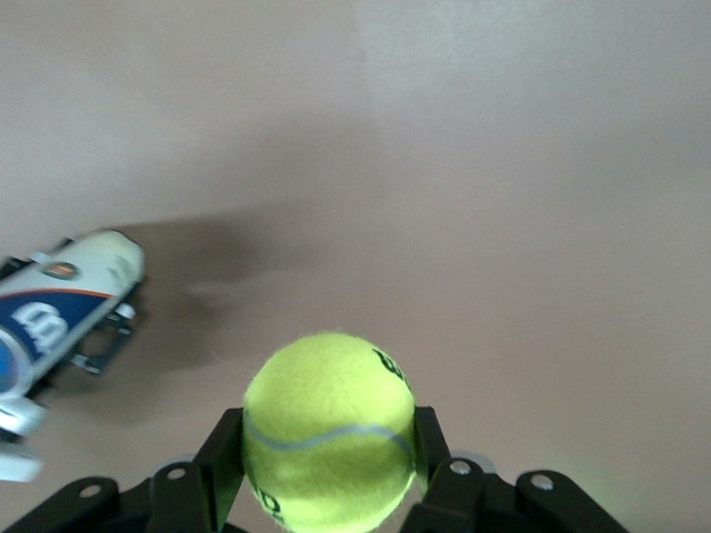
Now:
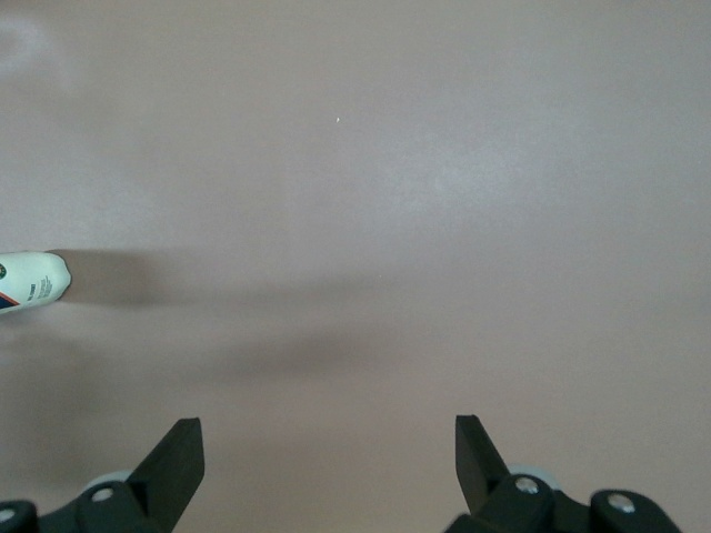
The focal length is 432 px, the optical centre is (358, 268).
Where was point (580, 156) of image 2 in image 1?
out of view
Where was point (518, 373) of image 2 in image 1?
[658, 274]
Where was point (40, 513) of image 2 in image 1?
on the gripper
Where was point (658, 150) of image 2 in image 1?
out of view
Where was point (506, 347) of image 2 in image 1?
[647, 247]
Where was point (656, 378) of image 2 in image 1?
out of view
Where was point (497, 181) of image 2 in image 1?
[653, 43]
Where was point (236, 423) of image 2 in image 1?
hidden
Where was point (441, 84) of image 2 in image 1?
out of view
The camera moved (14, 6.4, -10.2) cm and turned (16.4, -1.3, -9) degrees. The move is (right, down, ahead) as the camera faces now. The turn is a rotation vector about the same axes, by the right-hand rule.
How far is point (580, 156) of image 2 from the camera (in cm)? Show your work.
Same point in image 1: out of view, so can't triangulate
Estimated depth ≈ 53.7 cm
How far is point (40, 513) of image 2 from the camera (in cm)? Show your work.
Same point in image 1: it moves with the camera, so can't triangulate
Estimated depth ≈ 63.2 cm
